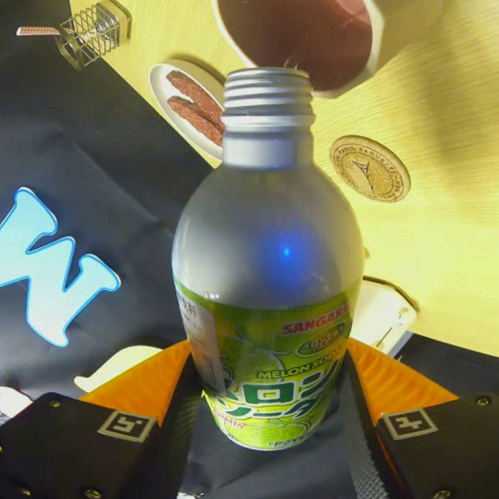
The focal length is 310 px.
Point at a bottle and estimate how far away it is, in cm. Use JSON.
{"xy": [269, 273], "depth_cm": 7.9}
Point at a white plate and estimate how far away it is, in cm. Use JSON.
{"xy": [164, 92], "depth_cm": 46.2}
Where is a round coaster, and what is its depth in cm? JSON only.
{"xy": [369, 168], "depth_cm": 31.5}
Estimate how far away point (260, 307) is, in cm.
8.1
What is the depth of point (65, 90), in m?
0.580
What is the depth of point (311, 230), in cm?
8.3
